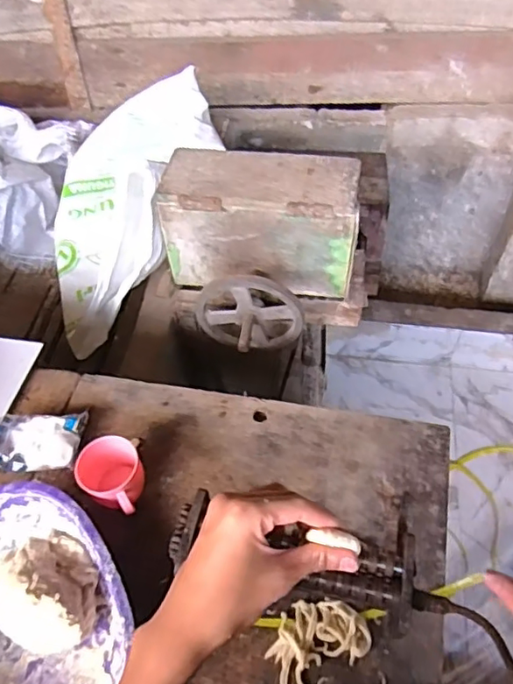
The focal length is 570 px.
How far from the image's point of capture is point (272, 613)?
632mm

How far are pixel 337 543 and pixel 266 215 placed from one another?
0.712 metres

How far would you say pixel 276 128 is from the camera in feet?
5.558

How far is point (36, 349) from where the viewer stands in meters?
0.876

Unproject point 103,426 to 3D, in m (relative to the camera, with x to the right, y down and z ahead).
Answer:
(-0.212, 0.117, 0.793)

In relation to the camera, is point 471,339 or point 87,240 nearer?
point 87,240

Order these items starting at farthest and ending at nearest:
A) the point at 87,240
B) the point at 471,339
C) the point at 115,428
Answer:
1. the point at 471,339
2. the point at 87,240
3. the point at 115,428

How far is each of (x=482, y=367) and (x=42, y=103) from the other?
1.584 meters

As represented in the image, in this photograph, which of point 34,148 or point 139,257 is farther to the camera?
point 34,148

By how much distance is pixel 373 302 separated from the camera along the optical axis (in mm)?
1738

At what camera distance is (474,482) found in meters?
1.583

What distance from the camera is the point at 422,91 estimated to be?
5.374 feet

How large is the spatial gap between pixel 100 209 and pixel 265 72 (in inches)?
25.90

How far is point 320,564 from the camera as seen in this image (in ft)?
1.287

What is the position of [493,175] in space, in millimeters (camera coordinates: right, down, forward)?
(731, -514, 1770)

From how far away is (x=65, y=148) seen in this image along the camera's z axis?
1.510 m

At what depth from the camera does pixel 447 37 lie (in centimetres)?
153.6

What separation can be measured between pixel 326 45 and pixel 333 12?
3.42 inches

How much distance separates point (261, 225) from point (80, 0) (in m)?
1.017

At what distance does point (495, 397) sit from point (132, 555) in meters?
1.373

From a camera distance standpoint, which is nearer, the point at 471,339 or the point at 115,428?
the point at 115,428

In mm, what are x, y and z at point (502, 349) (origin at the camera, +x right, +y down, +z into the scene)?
(739, 24, 1716)

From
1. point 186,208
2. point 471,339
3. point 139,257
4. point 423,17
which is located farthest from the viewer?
point 471,339
